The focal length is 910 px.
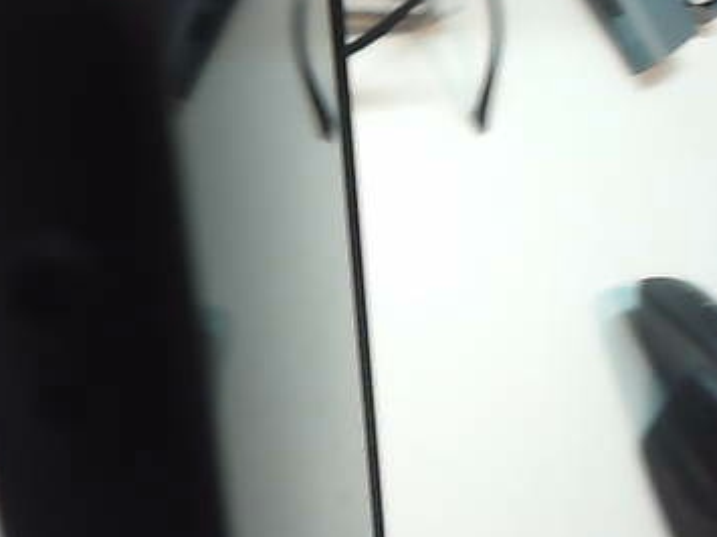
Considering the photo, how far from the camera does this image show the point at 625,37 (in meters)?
0.43

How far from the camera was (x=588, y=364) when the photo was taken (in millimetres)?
329

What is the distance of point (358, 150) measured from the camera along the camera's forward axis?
0.29m

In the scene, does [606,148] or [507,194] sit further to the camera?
[606,148]

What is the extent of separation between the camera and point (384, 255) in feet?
0.93

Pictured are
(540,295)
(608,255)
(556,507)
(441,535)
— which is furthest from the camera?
(608,255)

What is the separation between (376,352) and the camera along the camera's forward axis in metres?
0.27

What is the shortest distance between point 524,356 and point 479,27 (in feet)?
0.47

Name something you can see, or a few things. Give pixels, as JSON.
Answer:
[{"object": "black phone", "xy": [134, 281]}]

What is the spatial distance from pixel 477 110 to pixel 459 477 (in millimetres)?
146

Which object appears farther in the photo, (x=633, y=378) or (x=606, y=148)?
(x=606, y=148)

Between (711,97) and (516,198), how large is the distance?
0.22 m

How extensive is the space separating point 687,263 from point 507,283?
132 mm

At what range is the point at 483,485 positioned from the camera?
271mm

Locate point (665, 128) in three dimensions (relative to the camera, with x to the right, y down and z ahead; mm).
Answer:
(152, -69, 444)

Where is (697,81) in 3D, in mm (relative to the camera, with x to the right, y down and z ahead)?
(186, -103, 492)

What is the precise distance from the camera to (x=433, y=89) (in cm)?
33.3

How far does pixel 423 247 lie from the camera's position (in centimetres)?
29.6
